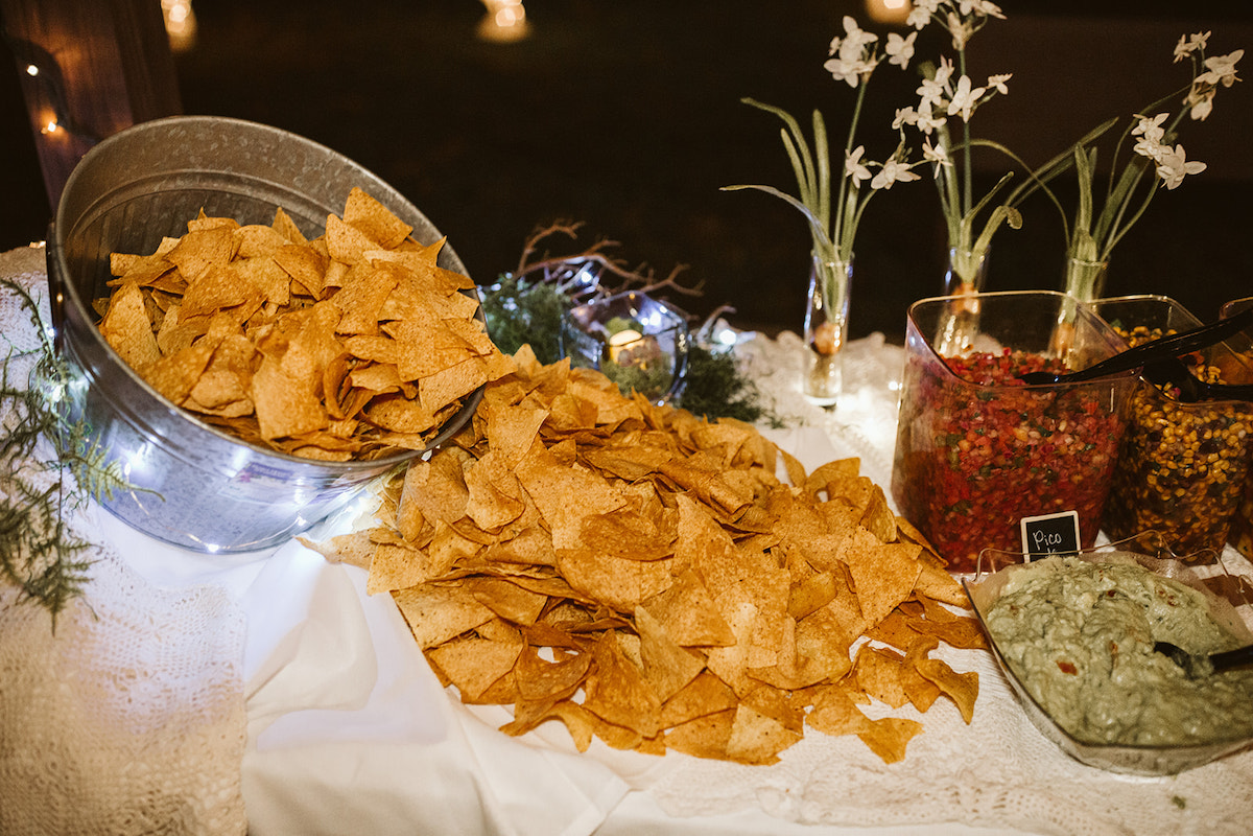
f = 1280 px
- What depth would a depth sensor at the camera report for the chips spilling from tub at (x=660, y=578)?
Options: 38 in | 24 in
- 38 in
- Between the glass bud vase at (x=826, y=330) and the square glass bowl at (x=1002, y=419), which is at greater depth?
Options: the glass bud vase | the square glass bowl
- the glass bud vase
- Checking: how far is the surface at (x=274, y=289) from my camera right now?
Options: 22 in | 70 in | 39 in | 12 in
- 39 in
